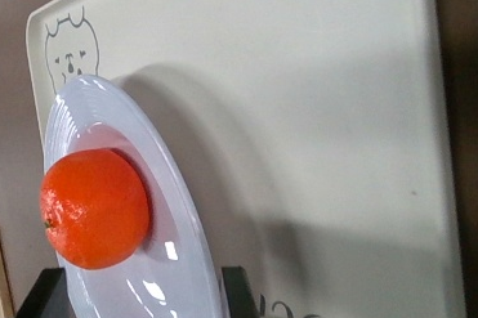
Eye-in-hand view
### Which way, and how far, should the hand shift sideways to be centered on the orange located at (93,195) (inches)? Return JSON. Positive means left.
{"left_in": 1.4}

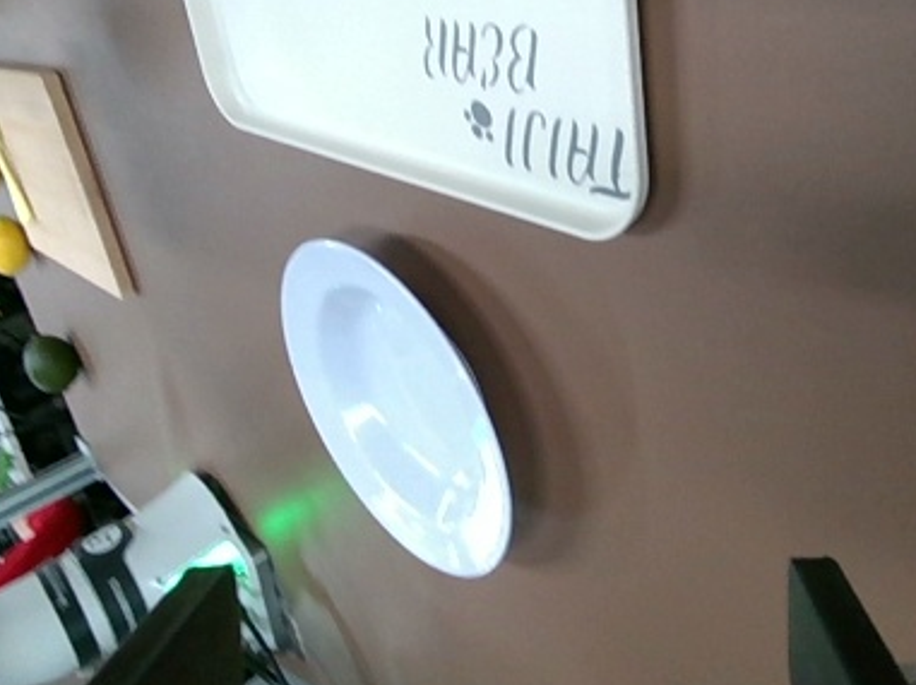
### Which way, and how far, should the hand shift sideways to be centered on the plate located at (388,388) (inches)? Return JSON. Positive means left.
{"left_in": 4.2}

